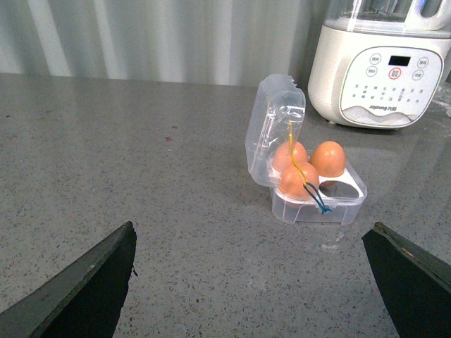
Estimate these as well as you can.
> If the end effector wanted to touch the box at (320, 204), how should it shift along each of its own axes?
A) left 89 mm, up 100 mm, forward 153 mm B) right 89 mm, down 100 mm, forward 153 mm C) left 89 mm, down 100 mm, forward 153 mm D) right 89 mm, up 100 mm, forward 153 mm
B
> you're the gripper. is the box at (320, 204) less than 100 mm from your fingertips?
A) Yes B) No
B
